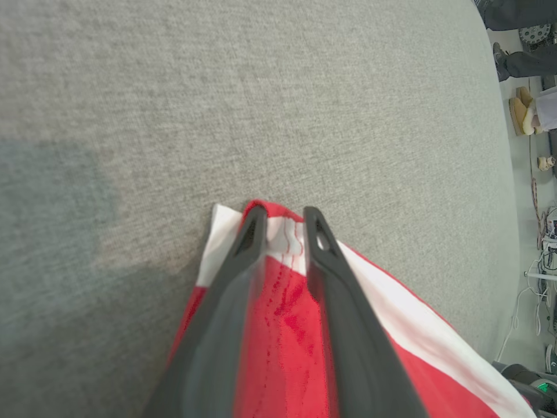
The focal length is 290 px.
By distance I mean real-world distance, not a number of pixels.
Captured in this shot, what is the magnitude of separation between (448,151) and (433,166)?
0.034 m

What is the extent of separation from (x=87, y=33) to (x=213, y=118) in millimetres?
38

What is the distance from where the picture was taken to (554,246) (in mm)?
1970

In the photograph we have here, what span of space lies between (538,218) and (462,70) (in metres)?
2.230

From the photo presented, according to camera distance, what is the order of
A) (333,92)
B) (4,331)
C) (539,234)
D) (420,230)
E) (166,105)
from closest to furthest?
1. (4,331)
2. (166,105)
3. (333,92)
4. (420,230)
5. (539,234)

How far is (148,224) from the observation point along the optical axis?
0.073m

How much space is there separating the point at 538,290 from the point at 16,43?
254.9 cm

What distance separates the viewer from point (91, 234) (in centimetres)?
6.5

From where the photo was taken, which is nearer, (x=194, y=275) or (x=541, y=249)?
(x=194, y=275)

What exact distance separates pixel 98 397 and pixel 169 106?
7.6cm

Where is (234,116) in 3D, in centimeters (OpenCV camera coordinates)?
(-1.5, -3.1, 9.3)

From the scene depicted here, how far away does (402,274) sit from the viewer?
0.498 ft

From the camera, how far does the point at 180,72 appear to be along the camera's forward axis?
8.3 cm

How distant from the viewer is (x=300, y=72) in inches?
4.54

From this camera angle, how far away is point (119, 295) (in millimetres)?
68

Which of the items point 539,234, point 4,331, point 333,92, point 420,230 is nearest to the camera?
point 4,331

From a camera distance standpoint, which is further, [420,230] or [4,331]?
[420,230]

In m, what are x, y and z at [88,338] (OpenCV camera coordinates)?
(-0.043, 0.030, 0.063)

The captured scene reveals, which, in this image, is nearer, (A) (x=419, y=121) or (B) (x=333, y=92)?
(B) (x=333, y=92)

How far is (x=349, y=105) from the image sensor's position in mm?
134

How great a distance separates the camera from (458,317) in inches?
7.84

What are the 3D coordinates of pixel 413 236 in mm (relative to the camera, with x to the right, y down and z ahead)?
(77, 16, 162)
